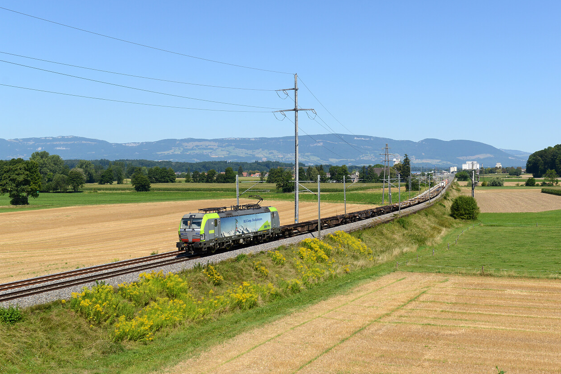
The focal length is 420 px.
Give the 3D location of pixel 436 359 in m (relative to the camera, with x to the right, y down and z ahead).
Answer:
(6.88, 7.60, 18.61)

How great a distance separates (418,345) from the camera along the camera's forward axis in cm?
2035

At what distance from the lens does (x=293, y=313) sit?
2608cm

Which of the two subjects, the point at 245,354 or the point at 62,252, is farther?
the point at 62,252

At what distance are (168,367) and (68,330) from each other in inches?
232

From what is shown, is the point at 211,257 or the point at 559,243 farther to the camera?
the point at 559,243

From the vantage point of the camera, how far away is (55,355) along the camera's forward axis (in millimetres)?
18633

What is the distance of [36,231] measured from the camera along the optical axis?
206 ft

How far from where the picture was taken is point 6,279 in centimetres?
3112

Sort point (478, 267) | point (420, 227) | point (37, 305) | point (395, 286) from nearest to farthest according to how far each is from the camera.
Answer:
point (37, 305)
point (395, 286)
point (478, 267)
point (420, 227)

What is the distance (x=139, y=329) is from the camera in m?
21.5

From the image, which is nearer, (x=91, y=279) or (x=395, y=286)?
(x=91, y=279)

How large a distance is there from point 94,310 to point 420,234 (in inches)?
2082

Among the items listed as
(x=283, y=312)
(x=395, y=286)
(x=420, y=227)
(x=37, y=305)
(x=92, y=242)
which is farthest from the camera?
(x=420, y=227)

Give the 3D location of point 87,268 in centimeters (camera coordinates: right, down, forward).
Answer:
(-1425, 600, 3106)

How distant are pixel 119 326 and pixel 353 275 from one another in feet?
71.1

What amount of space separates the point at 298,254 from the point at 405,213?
41444 millimetres

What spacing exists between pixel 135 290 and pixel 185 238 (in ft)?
33.7

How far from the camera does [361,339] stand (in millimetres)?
21382

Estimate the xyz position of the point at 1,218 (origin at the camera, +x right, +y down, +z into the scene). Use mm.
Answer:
(-51292, 5879, 77312)

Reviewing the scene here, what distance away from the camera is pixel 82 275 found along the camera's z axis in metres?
29.1

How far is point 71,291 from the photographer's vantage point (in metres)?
24.1

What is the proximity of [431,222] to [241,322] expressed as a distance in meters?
61.1
